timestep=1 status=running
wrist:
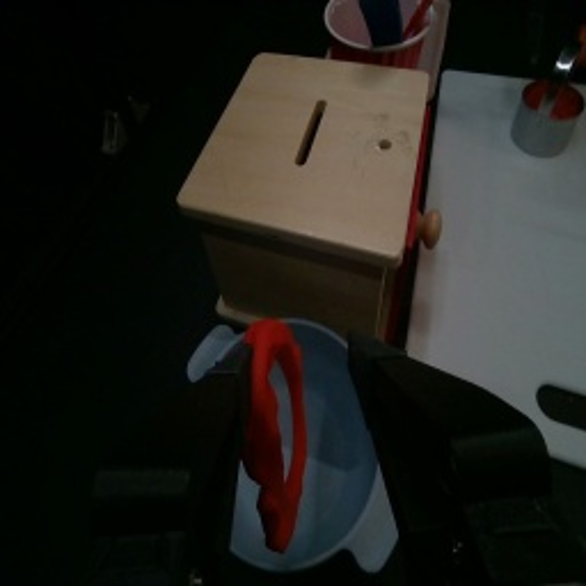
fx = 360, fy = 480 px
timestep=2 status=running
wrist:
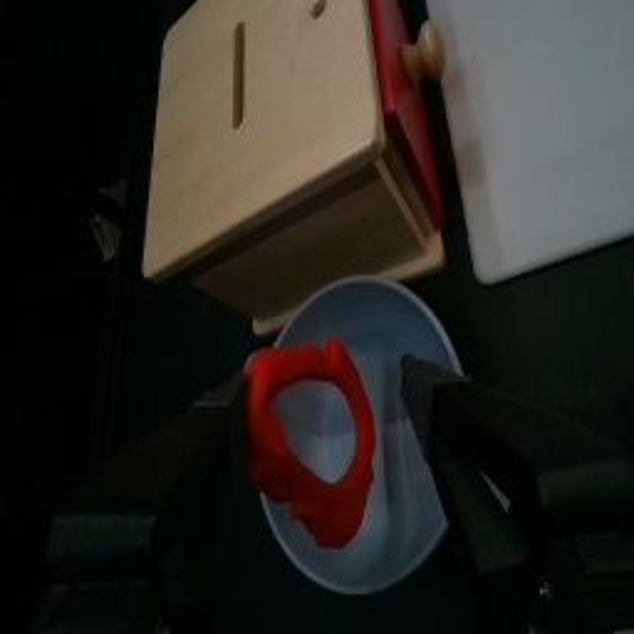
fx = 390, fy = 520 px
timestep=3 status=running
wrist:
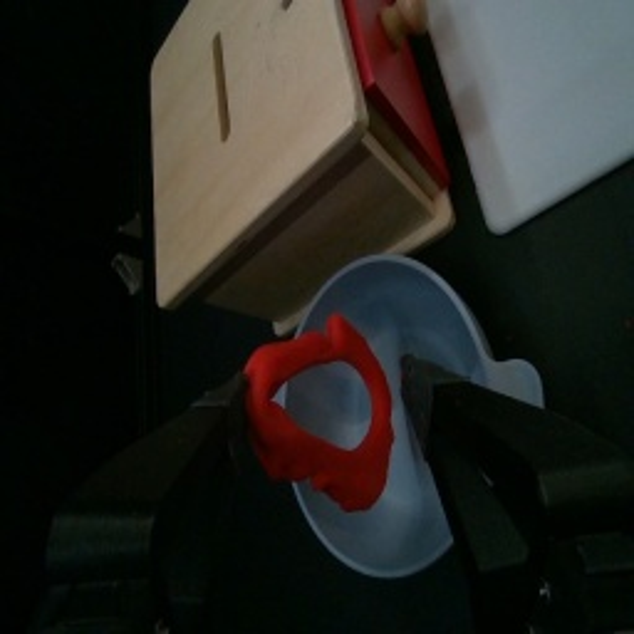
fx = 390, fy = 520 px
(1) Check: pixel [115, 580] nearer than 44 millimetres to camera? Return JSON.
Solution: {"answer": false}
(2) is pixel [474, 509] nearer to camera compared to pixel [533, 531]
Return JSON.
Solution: {"answer": false}
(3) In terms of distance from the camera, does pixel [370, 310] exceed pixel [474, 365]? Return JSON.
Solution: {"answer": true}
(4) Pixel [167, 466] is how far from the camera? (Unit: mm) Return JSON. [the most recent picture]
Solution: {"answer_mm": 84}
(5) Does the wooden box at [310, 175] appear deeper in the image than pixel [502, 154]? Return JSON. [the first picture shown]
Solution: {"answer": false}
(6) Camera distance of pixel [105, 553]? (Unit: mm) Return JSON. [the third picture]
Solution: {"answer_mm": 69}
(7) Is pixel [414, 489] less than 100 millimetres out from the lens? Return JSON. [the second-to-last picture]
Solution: {"answer": false}
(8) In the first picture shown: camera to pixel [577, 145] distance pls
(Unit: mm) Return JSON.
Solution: {"answer_mm": 357}
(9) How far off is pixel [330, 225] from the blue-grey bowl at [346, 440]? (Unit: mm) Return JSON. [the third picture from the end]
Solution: {"answer_mm": 110}
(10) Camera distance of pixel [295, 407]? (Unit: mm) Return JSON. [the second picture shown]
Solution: {"answer_mm": 239}
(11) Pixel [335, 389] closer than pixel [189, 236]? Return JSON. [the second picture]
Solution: {"answer": false}
